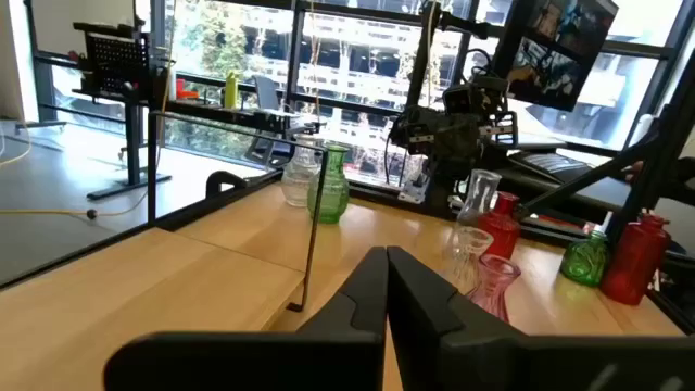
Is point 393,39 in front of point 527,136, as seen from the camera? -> No.
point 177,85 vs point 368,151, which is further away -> point 368,151
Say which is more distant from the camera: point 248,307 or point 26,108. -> point 26,108
